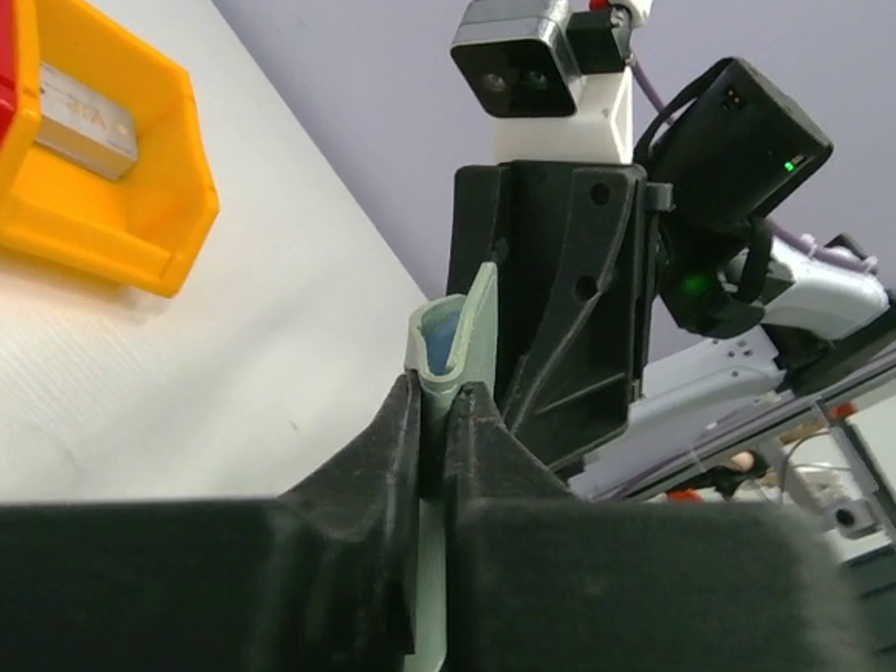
**Question:** If the camera were rotated 180 degrees about its viewing axis, would the silver-grey card seen at (85, 113) appear to the left of the gripper?
**Answer:** No

**Question:** In photo terms, if a rope tied to the silver-grey card seen at (85, 113) is pulled leftwards, does the silver-grey card seen at (85, 113) move away from the centre or toward the centre?
**Answer:** Away from the centre

